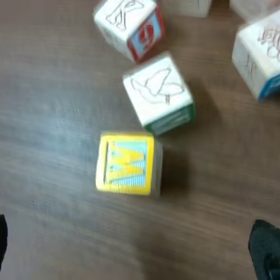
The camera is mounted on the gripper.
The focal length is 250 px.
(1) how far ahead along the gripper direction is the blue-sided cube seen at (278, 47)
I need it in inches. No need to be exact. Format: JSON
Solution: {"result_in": 2}
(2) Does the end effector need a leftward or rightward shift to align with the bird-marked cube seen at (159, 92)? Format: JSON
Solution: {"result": "right"}
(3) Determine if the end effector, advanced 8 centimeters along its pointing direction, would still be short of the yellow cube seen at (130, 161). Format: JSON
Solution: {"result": false}
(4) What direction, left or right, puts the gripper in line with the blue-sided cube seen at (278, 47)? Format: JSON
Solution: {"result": "right"}
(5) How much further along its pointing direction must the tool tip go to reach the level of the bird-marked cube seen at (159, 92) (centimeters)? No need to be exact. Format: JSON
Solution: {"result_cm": 6}
